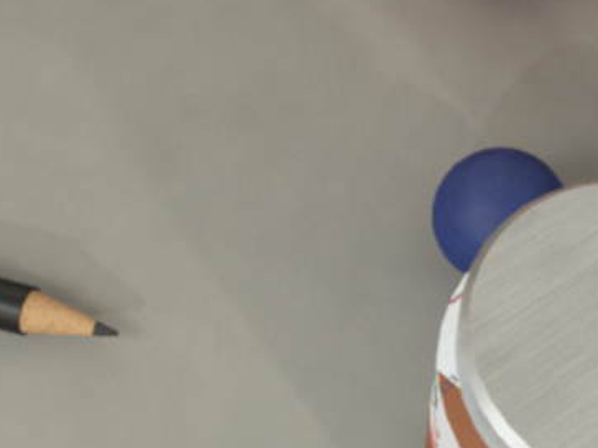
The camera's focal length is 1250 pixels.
Looking through the camera, the surface at x=592, y=274 is about 25.9 cm away.
The surface at x=102, y=327 appears at a camera distance of 38.4 cm.
The surface at x=266, y=64 and the surface at x=358, y=215 are 7.1 cm apart.
The estimated depth of the surface at x=465, y=246 from the camera is 37.0 cm.
From the camera's viewpoint, the closer of the surface at x=266, y=64 and the surface at x=536, y=174 is the surface at x=536, y=174.
Measured from the camera, the surface at x=53, y=243 is 41.0 cm away.
The z-distance from the camera to the surface at x=358, y=215 is 41.2 cm.
